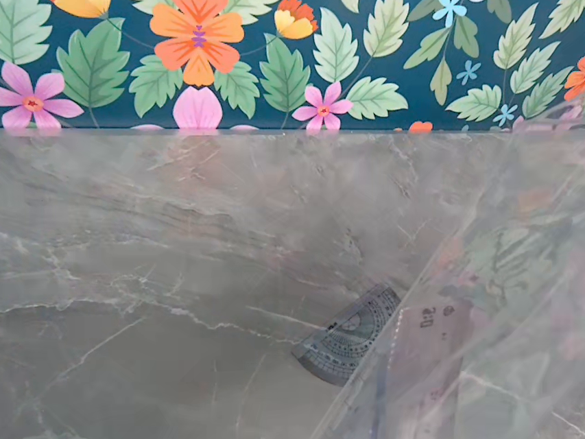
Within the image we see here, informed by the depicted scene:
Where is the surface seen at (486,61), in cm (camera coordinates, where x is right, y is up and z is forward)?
(22.0, 16.9, 49.6)

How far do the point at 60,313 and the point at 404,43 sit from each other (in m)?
0.364

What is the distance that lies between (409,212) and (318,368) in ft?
0.581

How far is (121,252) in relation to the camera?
0.356 meters

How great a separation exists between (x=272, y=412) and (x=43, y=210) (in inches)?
8.25

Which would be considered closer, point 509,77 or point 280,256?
point 280,256

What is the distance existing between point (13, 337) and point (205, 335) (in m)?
0.103

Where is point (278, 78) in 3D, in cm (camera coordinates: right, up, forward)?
(-0.9, 12.5, 46.1)

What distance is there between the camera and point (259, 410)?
0.967 feet

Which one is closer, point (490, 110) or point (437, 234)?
point (437, 234)

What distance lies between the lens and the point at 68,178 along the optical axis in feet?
1.282

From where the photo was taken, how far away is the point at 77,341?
12.22 inches

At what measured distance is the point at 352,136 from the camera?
48.6 cm

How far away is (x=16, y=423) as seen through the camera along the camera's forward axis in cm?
27.8

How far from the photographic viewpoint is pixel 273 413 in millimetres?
294

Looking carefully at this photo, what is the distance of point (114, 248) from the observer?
357mm

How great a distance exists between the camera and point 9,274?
1.098ft

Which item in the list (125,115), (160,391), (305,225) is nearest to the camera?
(160,391)

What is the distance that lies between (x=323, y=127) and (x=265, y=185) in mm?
125

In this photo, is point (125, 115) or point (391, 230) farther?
point (125, 115)

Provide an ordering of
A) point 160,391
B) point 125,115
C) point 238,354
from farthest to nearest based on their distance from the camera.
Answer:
point 125,115
point 238,354
point 160,391

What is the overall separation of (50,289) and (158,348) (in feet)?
0.250

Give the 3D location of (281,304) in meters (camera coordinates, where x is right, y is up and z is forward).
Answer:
(-0.006, -0.059, 0.345)
